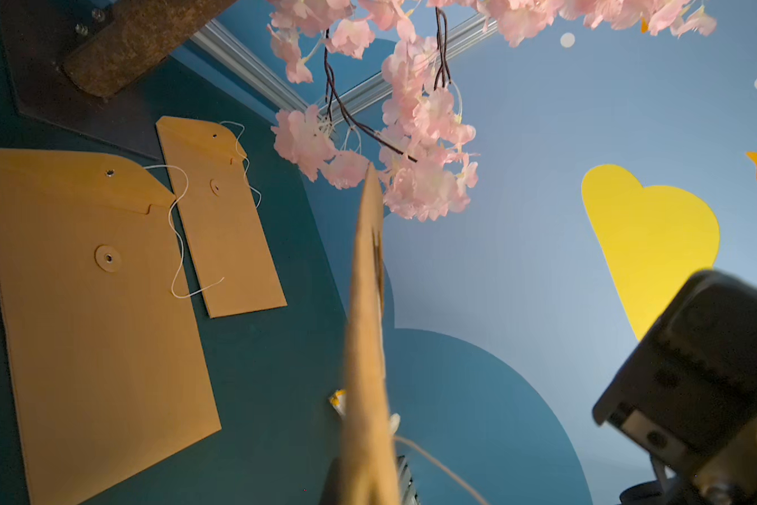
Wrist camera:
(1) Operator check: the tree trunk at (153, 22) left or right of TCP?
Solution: Left.
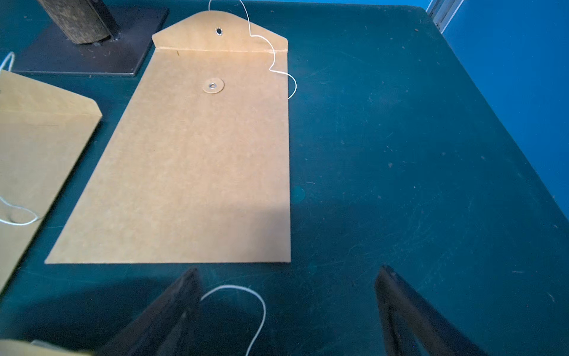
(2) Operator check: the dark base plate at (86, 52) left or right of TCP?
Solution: Left.
